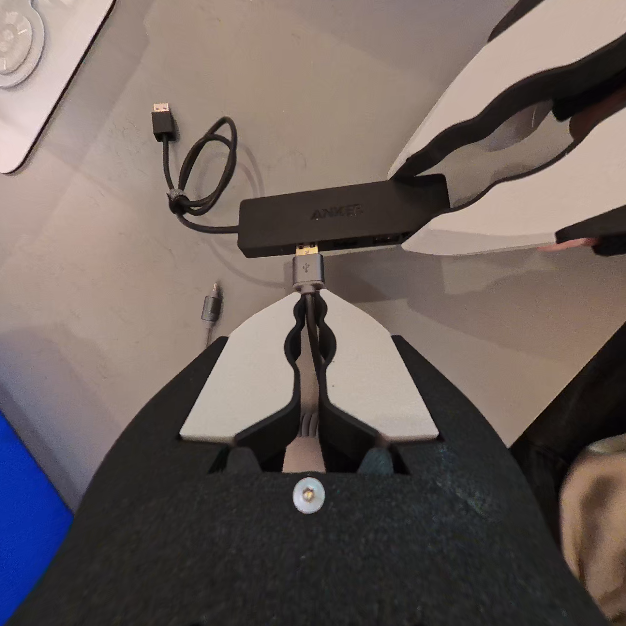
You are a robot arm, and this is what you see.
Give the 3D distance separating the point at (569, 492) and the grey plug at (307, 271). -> approx. 356 millimetres
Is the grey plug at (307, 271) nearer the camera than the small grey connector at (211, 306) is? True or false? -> true
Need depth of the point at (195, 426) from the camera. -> approx. 65 millimetres
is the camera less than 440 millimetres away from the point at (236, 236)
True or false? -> true
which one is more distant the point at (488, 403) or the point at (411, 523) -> the point at (488, 403)
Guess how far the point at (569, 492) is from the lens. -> approx. 264 millimetres
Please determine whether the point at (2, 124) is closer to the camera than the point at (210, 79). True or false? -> false
